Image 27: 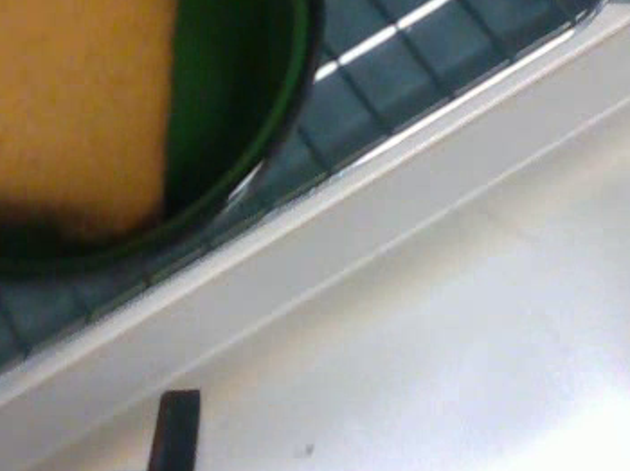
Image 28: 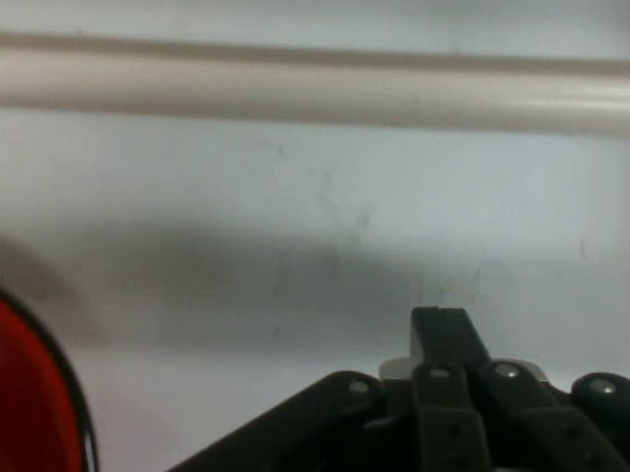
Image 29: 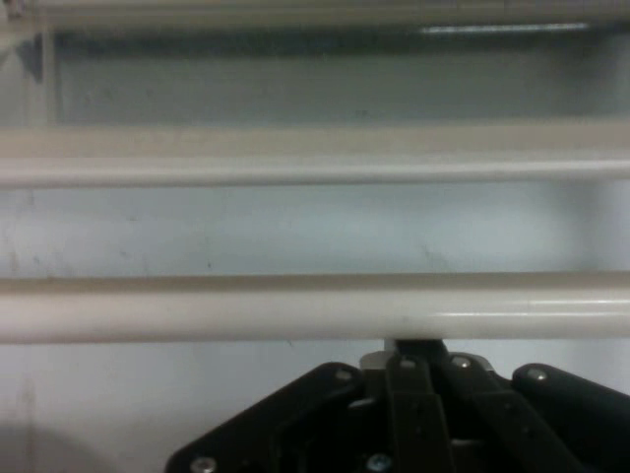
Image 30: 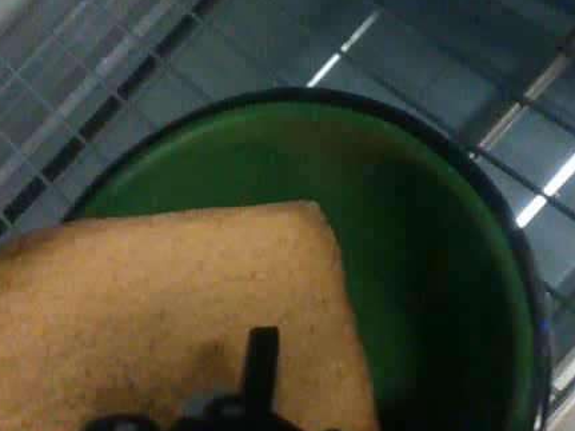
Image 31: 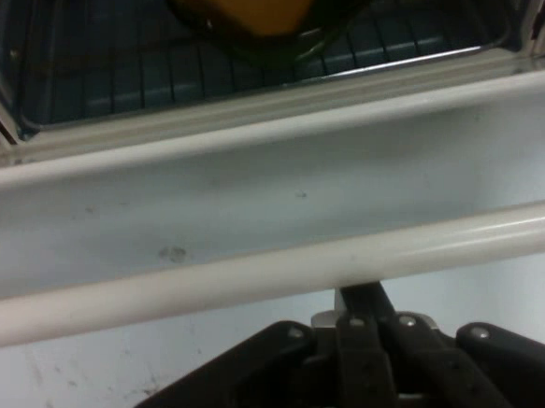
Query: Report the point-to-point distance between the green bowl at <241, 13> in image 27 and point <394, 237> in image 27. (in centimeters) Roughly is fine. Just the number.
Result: 9
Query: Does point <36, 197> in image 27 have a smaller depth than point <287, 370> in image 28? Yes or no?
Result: no
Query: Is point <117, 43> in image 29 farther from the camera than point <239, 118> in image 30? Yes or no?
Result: yes
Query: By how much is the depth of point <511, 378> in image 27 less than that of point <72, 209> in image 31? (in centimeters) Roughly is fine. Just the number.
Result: 7
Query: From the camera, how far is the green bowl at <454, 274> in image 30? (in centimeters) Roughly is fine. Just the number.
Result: 22
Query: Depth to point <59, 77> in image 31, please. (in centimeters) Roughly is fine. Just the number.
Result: 47
